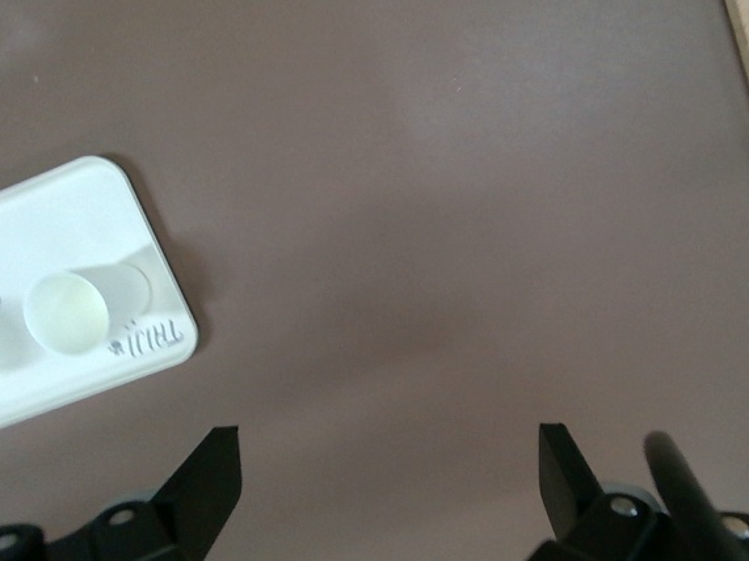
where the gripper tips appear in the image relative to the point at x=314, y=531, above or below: above
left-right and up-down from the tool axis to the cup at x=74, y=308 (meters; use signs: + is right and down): [-0.298, 0.027]
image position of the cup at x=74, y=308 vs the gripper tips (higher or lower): higher
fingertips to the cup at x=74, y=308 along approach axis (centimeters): 28.6
